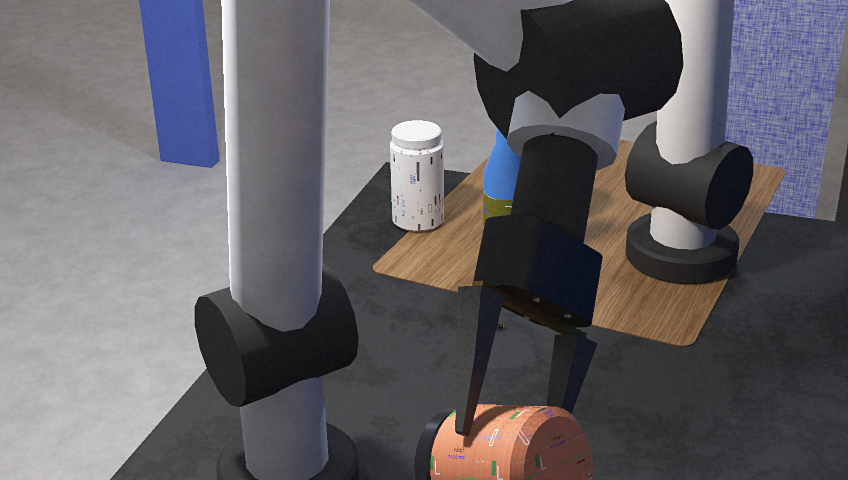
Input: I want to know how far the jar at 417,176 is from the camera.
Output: I'd say 1.56 m.
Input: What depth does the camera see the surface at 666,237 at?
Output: Roughly 1.49 m.
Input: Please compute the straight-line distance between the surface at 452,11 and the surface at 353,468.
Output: Straight line: 0.49 m.
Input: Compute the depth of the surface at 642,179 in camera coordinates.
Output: The surface at 642,179 sits about 1.47 m away.
